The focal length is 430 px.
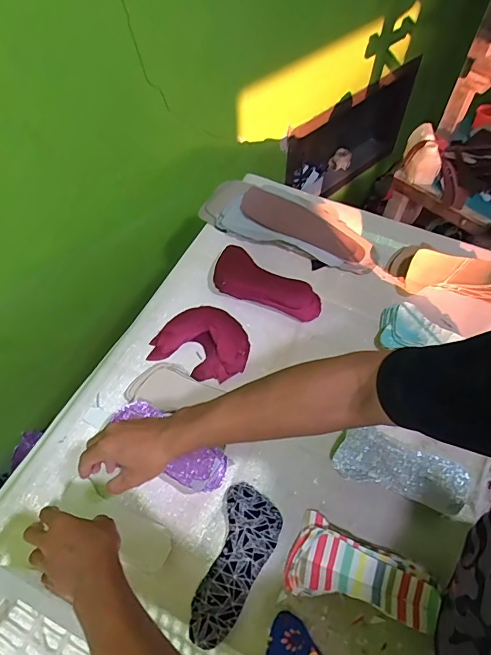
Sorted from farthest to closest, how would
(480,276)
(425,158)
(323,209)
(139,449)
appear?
(425,158) > (323,209) > (480,276) > (139,449)

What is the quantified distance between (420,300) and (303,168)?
855 millimetres

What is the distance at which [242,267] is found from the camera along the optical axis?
29.72 inches

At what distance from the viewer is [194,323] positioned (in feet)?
2.388

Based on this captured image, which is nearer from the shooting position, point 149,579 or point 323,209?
point 149,579

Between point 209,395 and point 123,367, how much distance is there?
0.159 meters

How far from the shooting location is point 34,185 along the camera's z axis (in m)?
0.787

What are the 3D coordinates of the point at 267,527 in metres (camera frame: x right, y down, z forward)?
(0.030, 0.266, 0.564)

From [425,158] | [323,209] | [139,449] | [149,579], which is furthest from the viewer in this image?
[425,158]

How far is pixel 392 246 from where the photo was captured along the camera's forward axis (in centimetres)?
81.8

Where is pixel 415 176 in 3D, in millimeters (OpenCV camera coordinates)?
(431, -382, 1081)

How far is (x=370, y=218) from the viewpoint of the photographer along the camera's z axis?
84.9 cm

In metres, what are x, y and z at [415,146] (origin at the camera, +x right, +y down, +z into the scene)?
(0.424, -0.450, 1.063)

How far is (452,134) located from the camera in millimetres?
1185

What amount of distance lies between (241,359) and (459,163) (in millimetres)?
789

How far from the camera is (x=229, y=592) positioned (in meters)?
0.522

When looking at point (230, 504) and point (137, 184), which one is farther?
point (137, 184)

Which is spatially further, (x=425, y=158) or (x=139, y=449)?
(x=425, y=158)

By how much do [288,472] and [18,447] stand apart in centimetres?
96.5

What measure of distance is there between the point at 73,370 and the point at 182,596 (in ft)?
2.632

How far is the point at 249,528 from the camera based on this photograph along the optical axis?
562mm

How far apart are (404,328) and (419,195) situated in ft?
1.786

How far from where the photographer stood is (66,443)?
24.85 inches
